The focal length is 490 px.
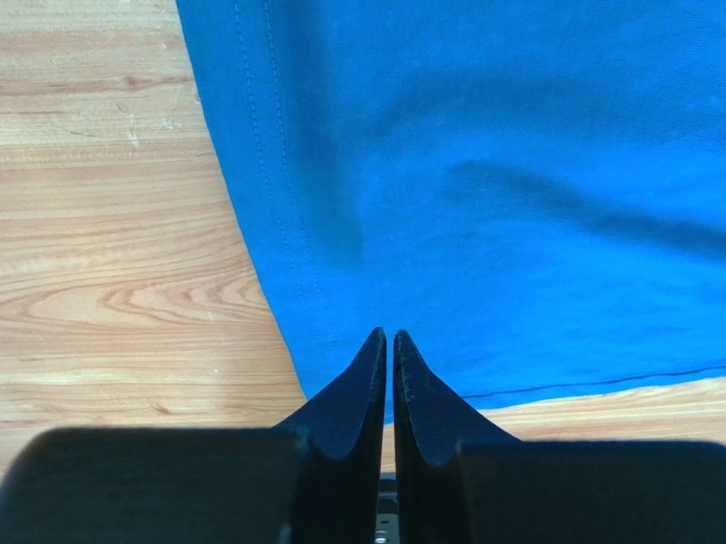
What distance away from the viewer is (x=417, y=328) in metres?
0.202

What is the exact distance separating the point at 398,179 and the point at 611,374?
158 millimetres

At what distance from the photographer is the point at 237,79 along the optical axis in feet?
0.417

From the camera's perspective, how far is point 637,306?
0.642 ft

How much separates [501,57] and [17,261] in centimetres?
16.9

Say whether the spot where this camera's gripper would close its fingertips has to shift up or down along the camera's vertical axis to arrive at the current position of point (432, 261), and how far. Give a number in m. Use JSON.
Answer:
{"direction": "up", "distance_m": 0.024}

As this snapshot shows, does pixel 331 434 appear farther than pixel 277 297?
No

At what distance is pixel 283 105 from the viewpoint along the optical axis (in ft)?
0.435

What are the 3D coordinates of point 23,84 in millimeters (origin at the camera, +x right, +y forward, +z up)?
(-86, 130, 48)

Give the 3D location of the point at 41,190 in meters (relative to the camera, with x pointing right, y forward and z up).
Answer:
(-0.097, 0.153, 0.025)

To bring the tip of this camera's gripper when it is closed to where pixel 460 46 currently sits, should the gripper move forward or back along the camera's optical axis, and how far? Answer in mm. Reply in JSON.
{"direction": "back", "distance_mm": 27}

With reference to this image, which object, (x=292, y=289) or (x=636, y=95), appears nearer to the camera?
(x=636, y=95)

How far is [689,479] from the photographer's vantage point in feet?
0.098

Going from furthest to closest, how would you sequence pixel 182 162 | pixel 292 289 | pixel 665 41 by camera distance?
pixel 292 289 → pixel 182 162 → pixel 665 41

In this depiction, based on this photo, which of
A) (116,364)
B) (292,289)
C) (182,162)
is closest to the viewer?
(182,162)

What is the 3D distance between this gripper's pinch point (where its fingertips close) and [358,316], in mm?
48

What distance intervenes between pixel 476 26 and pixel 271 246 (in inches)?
3.65

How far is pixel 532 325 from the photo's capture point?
0.671ft

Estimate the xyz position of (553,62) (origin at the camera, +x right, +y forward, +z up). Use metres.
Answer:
(0.050, 0.125, 0.055)

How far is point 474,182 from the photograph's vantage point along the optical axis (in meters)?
0.152

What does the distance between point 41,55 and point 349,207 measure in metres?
0.088

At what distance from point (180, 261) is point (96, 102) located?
0.058m

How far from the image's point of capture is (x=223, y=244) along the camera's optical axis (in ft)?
0.557

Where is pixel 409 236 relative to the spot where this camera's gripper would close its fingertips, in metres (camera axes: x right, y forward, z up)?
(0.008, 0.019, 0.033)

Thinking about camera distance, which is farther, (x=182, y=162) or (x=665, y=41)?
(x=182, y=162)

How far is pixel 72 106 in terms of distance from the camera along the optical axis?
0.441ft

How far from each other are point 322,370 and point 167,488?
0.190 metres
